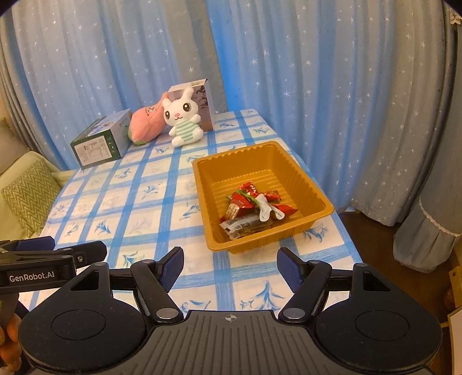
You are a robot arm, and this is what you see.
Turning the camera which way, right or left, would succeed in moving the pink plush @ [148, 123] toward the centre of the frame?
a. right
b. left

b

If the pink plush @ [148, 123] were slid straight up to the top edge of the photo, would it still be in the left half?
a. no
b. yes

b

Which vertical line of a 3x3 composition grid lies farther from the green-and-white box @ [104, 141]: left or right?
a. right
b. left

a

